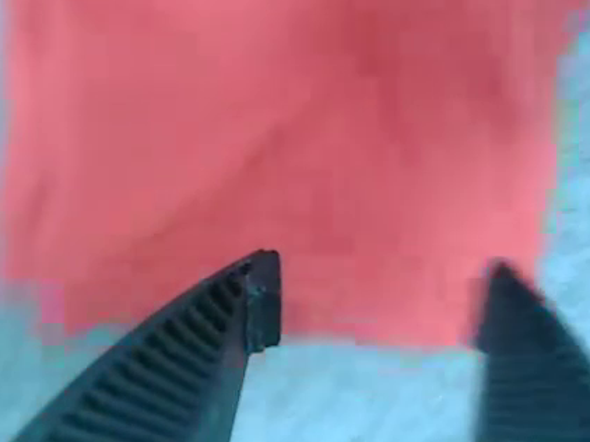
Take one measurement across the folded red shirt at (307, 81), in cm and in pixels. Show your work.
Actual size ≈ 16.6 cm
Edge pixels: (1, 72), (554, 89)
Size in the image = sqrt((554 - 1)^2 + (89 - 72)^2) = 553 px
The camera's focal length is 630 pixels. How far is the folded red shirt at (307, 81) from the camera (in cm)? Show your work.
Distance = focal length * actual size / size in the image = 630 * 16.6 / 553 = 18.9 cm
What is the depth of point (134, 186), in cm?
19.1
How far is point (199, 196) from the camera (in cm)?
19.5
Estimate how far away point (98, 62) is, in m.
0.181
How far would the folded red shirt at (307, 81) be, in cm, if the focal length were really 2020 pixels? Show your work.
Distance = focal length * actual size / size in the image = 2020 * 16.6 / 553 = 60.6 cm
